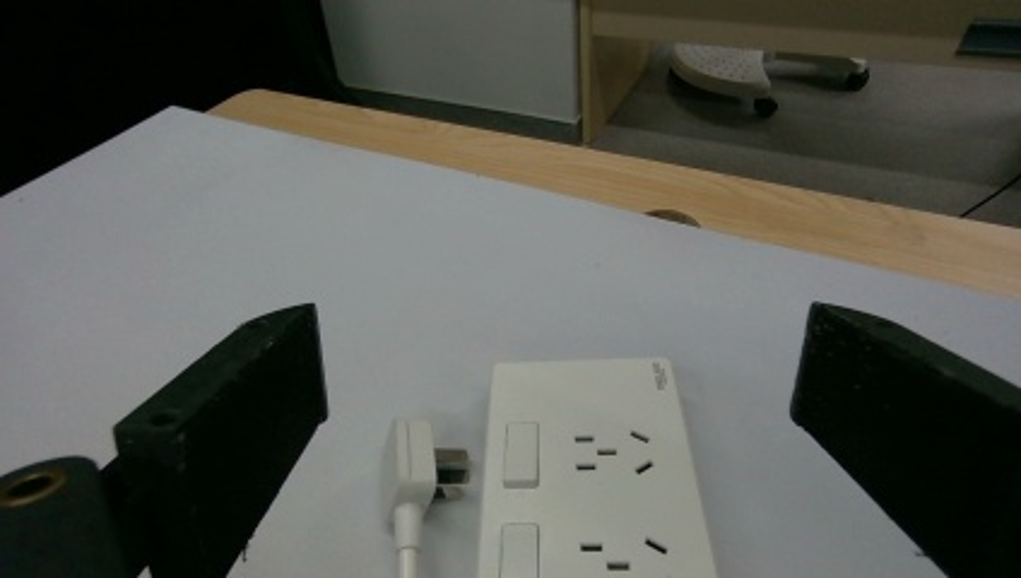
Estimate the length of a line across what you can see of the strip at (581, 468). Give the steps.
Real span ≈ 8.5 cm
Opposite edges: (485, 468), (694, 468)
Apparent span = 694 - 485 = 209 px
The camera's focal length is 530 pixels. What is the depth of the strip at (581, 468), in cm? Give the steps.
Depth = focal length · real span / apparent span = 530 · 8.5 / 209 = 21.6 cm
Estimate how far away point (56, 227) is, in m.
0.43
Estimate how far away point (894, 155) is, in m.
1.43
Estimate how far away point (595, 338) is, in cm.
29.0
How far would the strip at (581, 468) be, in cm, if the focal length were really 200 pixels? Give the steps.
Depth = focal length · real span / apparent span = 200 · 8.5 / 209 = 8.1 cm
